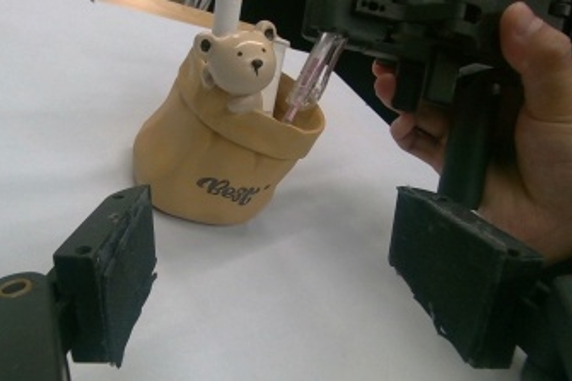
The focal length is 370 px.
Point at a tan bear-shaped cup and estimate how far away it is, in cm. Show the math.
Location: (215, 151)
Edge pixels: (170, 89), (294, 165)
Size in pixels = sqrt((294 - 170)^2 + (165 - 89)^2) = 145 px
Real size: about 7.3 cm
Depth = focal length * real size / size in pixels = 370 * 7.3 / 145 = 18.6 cm
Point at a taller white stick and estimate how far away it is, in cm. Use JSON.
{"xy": [231, 17], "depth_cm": 17.6}
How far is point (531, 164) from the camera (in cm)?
20.0
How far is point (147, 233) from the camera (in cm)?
9.5
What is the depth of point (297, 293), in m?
0.212
